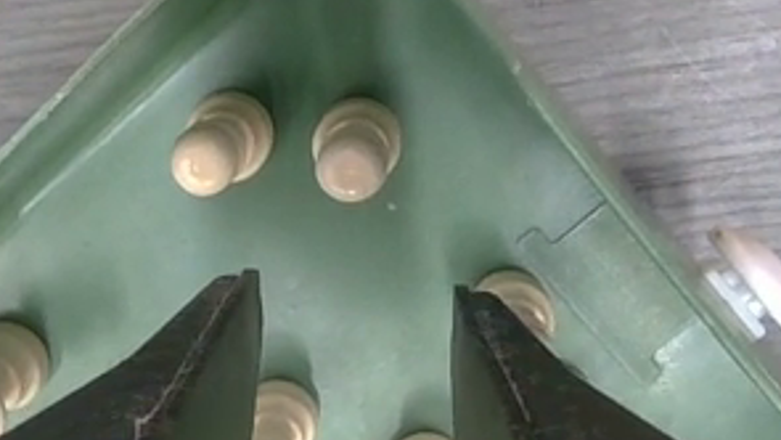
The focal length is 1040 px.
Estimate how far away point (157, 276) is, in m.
0.20
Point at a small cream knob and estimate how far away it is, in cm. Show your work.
Pixel: (356, 141)
Edge pixels: (313, 151), (398, 151)
Apparent size = 398 - 313 = 85 px
True size ~ 1.5 cm
Distance = focal length * true size / apparent size = 1040 * 1.5 / 85 = 18.4 cm
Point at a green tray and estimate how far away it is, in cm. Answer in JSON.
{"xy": [321, 1], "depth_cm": 18.5}
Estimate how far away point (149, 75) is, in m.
0.19
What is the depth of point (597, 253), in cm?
19.6
